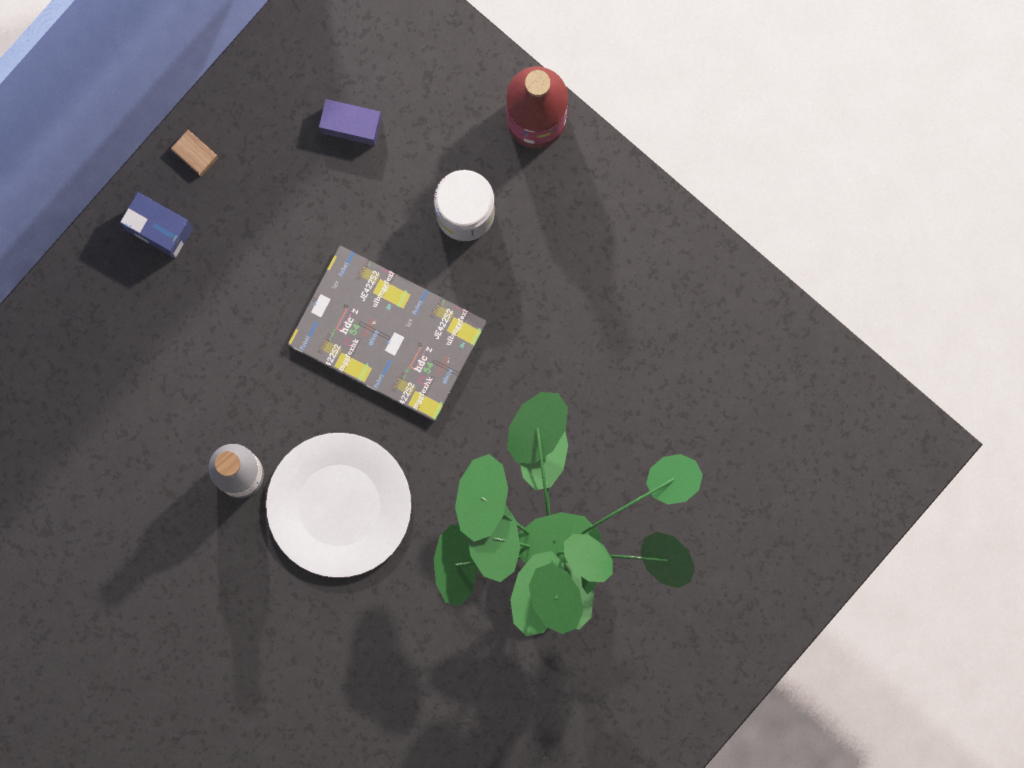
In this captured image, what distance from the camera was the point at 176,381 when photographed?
16.919ft

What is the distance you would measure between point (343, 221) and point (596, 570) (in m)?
0.642

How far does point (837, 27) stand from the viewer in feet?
19.565

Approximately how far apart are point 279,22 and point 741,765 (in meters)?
1.377

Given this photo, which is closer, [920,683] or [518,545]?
[518,545]

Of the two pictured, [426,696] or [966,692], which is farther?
[966,692]

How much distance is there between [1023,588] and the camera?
589.7cm

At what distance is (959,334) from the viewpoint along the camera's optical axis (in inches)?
233.33

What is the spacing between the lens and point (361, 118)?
201.89 inches

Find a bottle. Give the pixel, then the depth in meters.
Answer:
(536, 107), 4.955 meters

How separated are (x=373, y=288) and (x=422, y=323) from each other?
3.02 inches

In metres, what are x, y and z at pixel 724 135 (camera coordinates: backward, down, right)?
(-5.950, -0.365, 0.312)

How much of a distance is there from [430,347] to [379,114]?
0.302 metres

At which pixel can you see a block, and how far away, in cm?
(350, 122), 512.8 cm

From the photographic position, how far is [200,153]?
5155 mm

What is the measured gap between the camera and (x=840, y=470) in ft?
16.889

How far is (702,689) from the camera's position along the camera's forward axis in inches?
201.78

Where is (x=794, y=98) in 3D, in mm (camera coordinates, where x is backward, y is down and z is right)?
(-5955, -420, 415)
